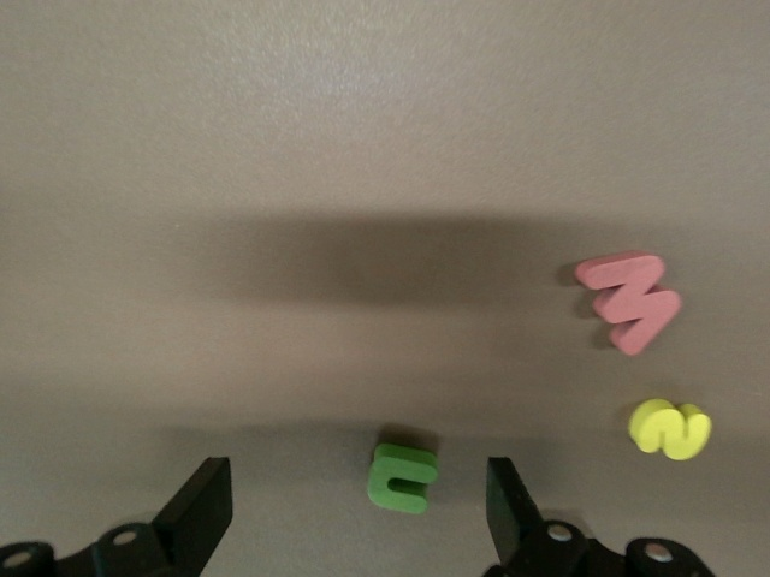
From the lens, the olive-green letter @ column 402, row 476 is about 17 cm away.
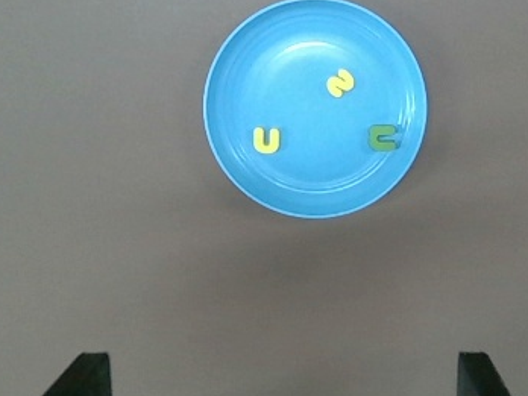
From the lens, the blue plate @ column 314, row 106 is about 54 cm away.
